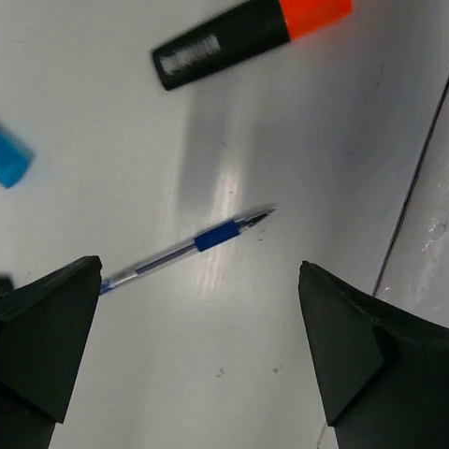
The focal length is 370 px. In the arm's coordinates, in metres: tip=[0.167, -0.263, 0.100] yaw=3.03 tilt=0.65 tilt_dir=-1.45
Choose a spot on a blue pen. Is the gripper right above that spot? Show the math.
Blue pen: at (195, 245)
Spot straight below the gripper: (226, 222)
Error right in the image ≈ -0.020 m
Error up in the image ≈ -0.016 m
Image right, in the arm's axes = (cos(yaw), sin(yaw)) = (cos(3.03), sin(3.03)) = (-0.994, 0.111)
Image up, in the arm's axes = (-sin(yaw), cos(yaw)) = (-0.111, -0.994)
Move = error right × image right + error up × image up = -0.020 × (-0.994, 0.111) + (-0.016) × (-0.111, -0.994) = (0.022, 0.014) m
Target = tip + move = (0.167, -0.263) + (0.022, 0.014) = (0.189, -0.249) m
Distance to move = √(0.022² + 0.014²) = 0.026 m
Lined up (within 0.02 m)? 0.026 ≥ 0.02, so no
